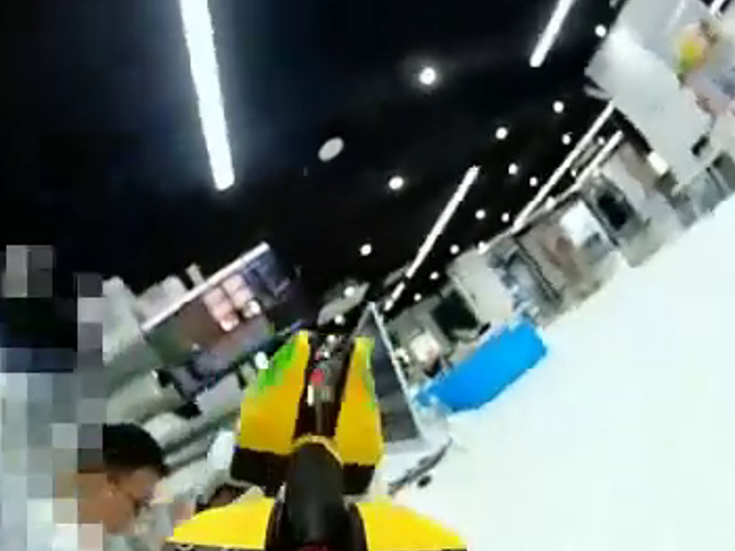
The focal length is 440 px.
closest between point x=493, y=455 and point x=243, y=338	Point x=493, y=455.
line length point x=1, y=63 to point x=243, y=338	1.94 metres.
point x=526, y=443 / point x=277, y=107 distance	3.08 metres.
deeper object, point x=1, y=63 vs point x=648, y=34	Point x=648, y=34.
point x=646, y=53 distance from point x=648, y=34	1.03 metres.
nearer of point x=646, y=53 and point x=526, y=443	Point x=526, y=443.
